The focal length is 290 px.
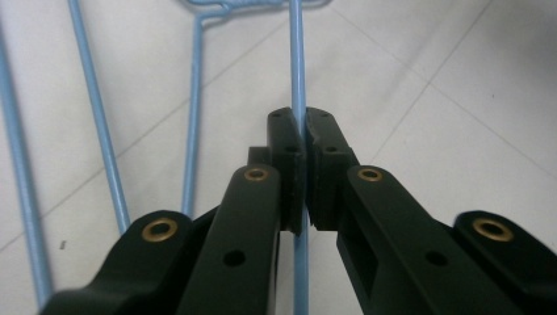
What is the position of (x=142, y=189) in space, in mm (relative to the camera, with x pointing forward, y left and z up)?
(124, 59, -14)

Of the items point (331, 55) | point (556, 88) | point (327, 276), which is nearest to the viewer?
point (327, 276)

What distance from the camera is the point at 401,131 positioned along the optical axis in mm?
159

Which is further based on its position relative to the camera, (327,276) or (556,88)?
(556,88)

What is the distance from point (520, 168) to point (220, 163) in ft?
0.563

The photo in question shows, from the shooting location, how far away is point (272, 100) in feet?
0.499

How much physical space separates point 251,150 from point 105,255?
73 mm

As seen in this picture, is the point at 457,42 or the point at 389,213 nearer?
the point at 389,213

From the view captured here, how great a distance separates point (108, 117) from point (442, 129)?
17.8cm

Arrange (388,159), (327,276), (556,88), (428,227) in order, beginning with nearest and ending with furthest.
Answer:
(428,227), (327,276), (388,159), (556,88)

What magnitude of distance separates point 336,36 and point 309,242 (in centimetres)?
12.7

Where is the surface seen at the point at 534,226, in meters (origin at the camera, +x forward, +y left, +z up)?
(0.151, -0.138, -0.037)

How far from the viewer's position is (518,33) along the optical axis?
211mm

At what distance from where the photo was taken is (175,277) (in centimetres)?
5.4

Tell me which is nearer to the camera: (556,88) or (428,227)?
(428,227)

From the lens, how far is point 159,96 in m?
0.141

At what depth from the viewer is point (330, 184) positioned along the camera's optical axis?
8.7cm

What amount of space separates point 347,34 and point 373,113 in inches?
2.26

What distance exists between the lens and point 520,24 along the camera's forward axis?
0.215 metres

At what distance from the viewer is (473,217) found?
0.065m

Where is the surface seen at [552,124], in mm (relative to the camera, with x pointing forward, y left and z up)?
(182, -177, 21)

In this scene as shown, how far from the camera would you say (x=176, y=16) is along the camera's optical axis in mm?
162

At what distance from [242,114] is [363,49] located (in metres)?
0.091
